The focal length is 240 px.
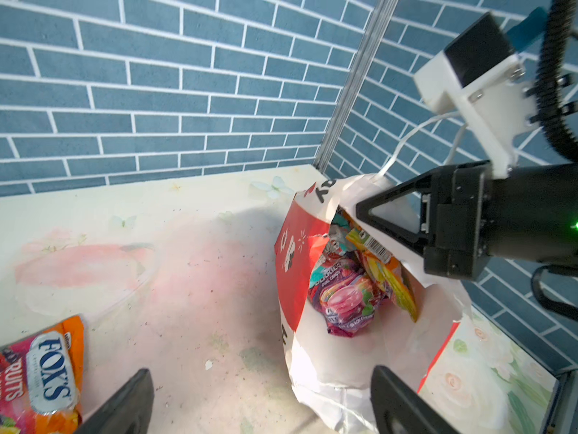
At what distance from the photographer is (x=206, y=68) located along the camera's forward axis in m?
0.490

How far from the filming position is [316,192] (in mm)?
247

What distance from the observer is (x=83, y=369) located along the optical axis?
0.784 feet

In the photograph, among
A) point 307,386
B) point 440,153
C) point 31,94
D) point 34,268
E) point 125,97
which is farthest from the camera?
point 440,153

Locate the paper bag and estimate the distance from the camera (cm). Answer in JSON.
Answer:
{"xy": [298, 262], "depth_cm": 24.5}

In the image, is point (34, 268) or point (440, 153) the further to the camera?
point (440, 153)

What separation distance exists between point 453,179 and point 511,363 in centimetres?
52.4

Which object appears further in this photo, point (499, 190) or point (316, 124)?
point (316, 124)

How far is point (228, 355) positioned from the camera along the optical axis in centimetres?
30.9

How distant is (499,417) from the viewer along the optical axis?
1.281 feet

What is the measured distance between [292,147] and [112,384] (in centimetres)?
67.6

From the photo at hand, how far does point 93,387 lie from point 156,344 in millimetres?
73

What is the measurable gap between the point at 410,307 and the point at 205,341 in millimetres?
257

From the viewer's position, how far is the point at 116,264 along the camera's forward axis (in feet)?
1.127

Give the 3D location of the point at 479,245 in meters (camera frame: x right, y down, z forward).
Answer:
(0.111, 0.017, 0.159)

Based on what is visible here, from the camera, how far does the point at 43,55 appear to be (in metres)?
0.335

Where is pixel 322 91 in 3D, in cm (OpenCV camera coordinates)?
(8.4, -32.2, 72.2)

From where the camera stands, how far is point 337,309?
33.6 cm
